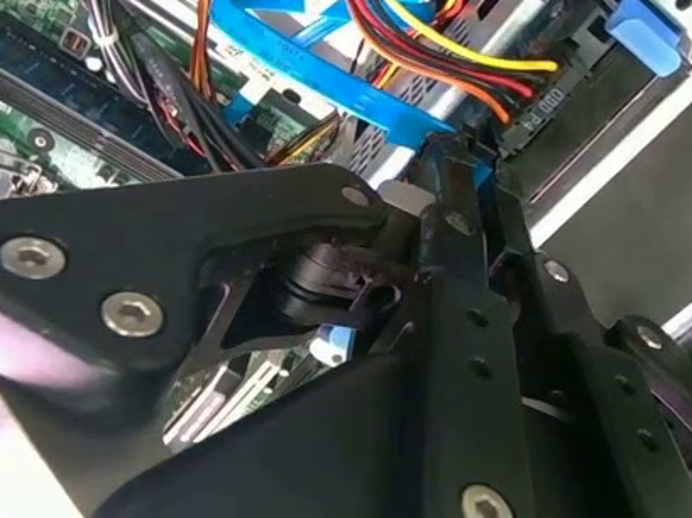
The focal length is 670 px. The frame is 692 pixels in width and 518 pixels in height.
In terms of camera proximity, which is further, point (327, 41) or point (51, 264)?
point (327, 41)

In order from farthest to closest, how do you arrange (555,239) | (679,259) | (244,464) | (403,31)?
(555,239) > (679,259) > (403,31) > (244,464)

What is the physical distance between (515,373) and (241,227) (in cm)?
4.1

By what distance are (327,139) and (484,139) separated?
11.2 centimetres

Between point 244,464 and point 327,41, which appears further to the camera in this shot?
point 327,41

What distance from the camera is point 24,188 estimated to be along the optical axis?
33.5 cm

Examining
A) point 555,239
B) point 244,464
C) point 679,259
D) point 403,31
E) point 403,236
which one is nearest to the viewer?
point 244,464

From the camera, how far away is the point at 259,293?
10.9 cm

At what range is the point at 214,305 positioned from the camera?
0.097m

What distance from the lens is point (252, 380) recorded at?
1.268 feet

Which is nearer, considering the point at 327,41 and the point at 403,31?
the point at 403,31

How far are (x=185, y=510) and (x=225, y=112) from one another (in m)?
0.211

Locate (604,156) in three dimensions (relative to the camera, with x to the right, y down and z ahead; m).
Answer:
(0.061, -0.024, 0.152)

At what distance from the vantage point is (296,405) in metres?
0.075

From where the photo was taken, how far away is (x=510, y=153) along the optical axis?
0.155 m

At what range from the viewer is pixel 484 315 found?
89mm

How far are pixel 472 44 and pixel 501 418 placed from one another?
11.1 cm

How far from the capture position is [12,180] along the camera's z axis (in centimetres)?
32.9

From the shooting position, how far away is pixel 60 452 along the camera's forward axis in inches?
2.71

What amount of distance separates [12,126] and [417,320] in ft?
0.951

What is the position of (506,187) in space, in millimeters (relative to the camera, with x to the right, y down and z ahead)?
(35, -16, 144)

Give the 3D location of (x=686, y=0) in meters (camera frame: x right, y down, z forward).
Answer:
(0.069, -0.053, 0.127)
